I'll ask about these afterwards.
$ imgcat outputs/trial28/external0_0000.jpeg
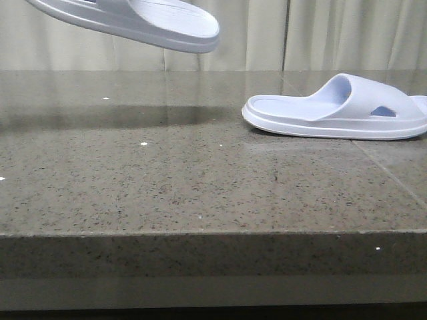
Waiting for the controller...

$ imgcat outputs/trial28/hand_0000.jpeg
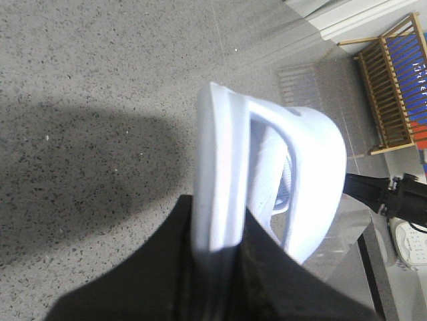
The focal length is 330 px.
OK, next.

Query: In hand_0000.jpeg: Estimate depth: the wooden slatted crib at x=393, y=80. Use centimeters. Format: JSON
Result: {"answer_cm": 132.5}
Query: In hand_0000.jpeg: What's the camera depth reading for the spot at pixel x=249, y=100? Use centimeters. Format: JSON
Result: {"answer_cm": 11.7}
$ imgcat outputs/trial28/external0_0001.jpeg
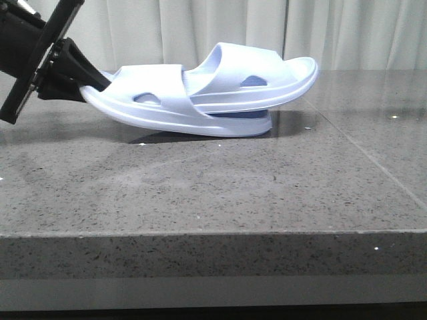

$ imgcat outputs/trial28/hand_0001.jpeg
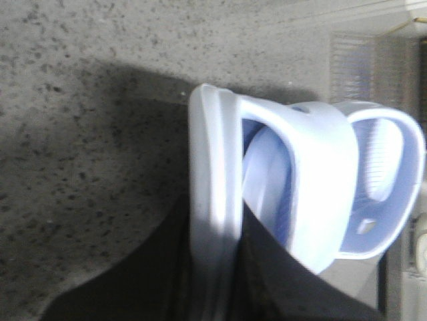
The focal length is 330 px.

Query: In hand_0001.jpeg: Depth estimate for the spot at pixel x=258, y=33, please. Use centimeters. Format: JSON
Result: {"answer_cm": 24.0}
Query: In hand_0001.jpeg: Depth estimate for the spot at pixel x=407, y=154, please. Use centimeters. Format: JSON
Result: {"answer_cm": 23.9}
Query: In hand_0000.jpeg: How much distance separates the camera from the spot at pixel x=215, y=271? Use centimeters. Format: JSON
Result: {"answer_cm": 9.0}
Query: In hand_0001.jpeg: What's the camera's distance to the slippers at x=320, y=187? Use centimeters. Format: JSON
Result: {"answer_cm": 14.6}
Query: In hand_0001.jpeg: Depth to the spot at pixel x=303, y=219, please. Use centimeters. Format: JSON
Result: {"answer_cm": 14.2}
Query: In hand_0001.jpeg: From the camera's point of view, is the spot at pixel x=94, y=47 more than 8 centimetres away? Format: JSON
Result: {"answer": true}
